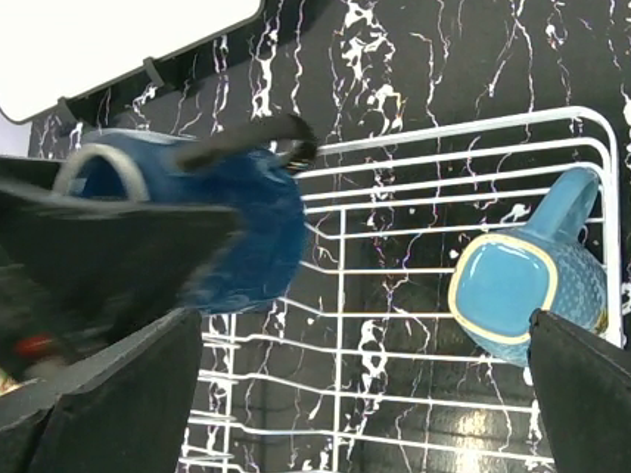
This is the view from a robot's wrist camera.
Question: Can you see whether pixel (316, 69) or pixel (556, 13) is farther from the camera?
Answer: pixel (316, 69)

Question: Can you see whether pixel (121, 221) or pixel (89, 65) is farther from the camera?
Answer: pixel (89, 65)

Question: Can you see whether pixel (254, 425) or pixel (575, 391) is farther from the camera?
Answer: pixel (254, 425)

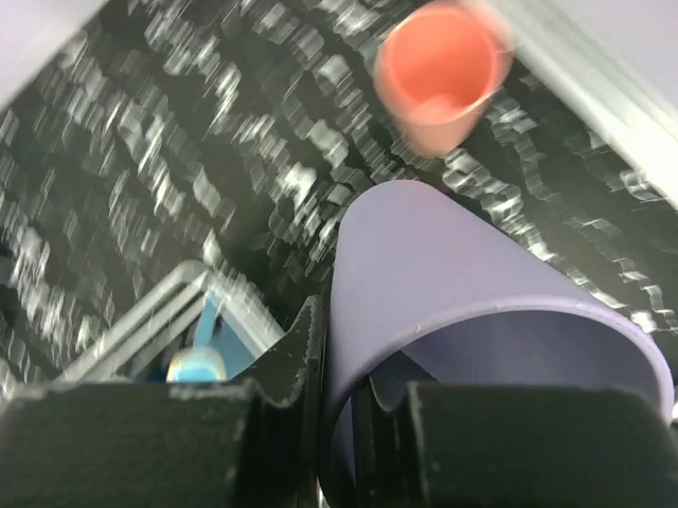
Question: Can you see whether pixel (92, 162) or pixel (619, 94) is farther from the camera?
Answer: pixel (92, 162)

Question: Can you see whether pixel (109, 279) or pixel (49, 451) is farther from the camera?
Answer: pixel (109, 279)

Question: Can you see whether pixel (367, 388) or pixel (106, 135) is farther from the camera?
Answer: pixel (106, 135)

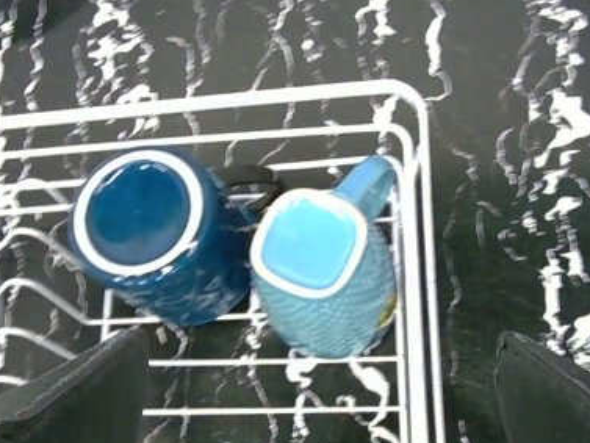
Question: Can you see whether pixel (64, 265) or pixel (190, 198) is farther from the camera?
Answer: pixel (64, 265)

Question: Can you see whether pixel (392, 280) or pixel (490, 260) is farther from the camera?
Answer: pixel (490, 260)

Question: Can you see whether pixel (341, 188) or pixel (557, 257) is farther from the camera?
Answer: pixel (557, 257)

